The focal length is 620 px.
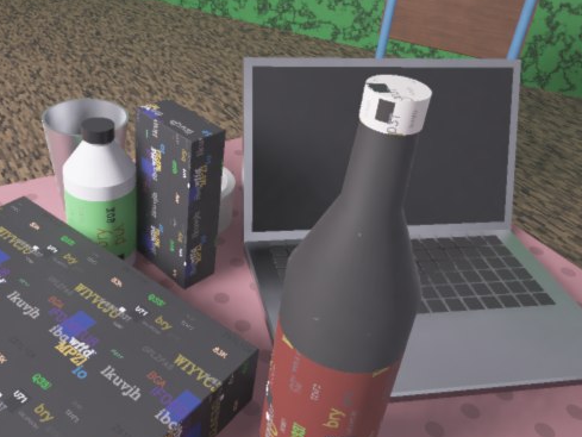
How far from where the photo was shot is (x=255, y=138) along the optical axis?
639 mm

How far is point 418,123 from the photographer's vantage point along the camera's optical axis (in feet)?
0.953

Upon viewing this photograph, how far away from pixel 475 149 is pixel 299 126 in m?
0.206

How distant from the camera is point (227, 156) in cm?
82.5

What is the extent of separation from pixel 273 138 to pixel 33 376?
0.337 m

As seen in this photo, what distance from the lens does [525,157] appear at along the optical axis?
2.626 metres

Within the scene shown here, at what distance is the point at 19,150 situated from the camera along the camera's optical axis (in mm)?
2172

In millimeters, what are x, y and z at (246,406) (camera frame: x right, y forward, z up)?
(-36, 501, -149)

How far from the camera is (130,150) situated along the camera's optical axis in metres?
2.273

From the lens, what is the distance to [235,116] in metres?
2.623

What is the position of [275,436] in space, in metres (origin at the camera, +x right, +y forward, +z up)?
(-0.011, 0.402, -0.138)

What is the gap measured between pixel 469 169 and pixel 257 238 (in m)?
0.252

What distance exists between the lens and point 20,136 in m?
2.257
